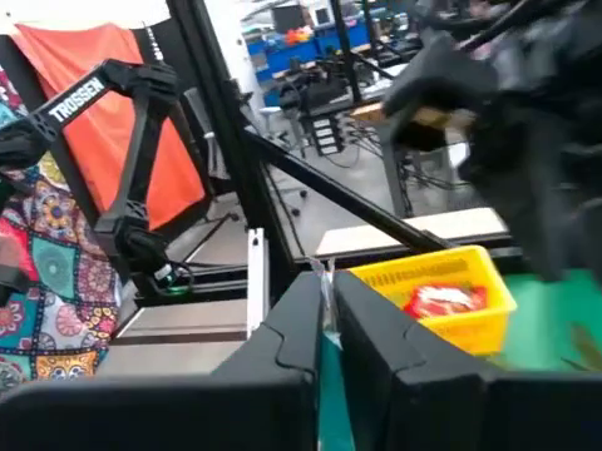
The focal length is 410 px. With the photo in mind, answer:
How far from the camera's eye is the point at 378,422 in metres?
0.073

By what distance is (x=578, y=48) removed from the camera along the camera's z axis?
0.663 ft

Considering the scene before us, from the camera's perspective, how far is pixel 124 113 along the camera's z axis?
2845 millimetres

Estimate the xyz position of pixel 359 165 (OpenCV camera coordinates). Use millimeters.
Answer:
(367, -378, 2589)

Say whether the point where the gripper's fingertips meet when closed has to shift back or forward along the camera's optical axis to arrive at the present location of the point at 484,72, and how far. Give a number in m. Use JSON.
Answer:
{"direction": "forward", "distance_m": 0.089}

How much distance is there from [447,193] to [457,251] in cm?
207.1

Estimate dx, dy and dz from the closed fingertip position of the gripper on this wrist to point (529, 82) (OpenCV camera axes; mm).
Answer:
(106, -89, 93)

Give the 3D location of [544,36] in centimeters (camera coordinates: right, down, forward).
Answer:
(12.7, -9.8, 21.3)

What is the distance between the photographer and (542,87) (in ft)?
0.668

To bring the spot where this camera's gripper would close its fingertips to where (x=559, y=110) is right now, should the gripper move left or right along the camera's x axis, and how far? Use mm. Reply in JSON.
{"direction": "right", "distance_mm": 126}

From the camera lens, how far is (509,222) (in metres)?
0.216

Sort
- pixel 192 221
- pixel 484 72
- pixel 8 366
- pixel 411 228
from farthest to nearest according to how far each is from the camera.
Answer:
pixel 192 221
pixel 8 366
pixel 411 228
pixel 484 72

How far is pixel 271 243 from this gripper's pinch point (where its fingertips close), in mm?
438

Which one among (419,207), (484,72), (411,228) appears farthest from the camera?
(419,207)

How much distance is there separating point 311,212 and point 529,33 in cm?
261.6

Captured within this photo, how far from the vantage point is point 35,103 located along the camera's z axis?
2.257 metres

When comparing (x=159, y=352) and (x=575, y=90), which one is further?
(x=159, y=352)

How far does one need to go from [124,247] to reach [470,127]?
21.36 inches

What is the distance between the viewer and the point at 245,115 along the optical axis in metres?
0.488

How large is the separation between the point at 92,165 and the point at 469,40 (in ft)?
8.944

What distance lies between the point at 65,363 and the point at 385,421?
2.400m

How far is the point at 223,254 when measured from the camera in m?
2.769

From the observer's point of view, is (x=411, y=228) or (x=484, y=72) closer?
(x=484, y=72)

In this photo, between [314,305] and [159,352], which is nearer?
[314,305]

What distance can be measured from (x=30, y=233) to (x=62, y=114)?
187.0 centimetres

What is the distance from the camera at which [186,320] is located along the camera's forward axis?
2.249 meters

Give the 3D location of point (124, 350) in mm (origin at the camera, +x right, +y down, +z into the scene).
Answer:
(-952, 674, 2161)
